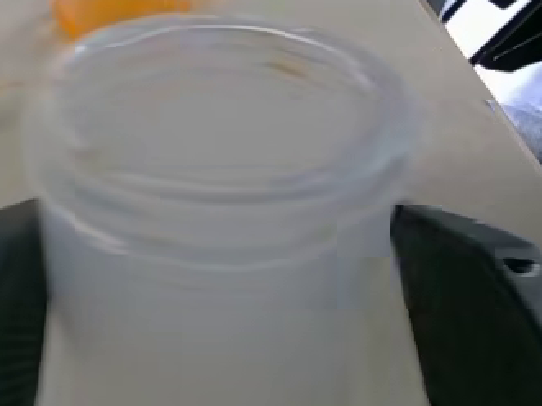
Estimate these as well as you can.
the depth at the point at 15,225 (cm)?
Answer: About 8 cm.
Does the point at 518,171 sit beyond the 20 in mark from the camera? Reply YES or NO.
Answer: NO
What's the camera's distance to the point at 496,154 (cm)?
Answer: Its depth is about 36 cm.
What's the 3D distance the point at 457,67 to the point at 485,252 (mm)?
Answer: They're about 378 mm apart.
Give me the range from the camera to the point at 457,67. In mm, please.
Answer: 437 mm, roughly.
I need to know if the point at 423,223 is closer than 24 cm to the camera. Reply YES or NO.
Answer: YES
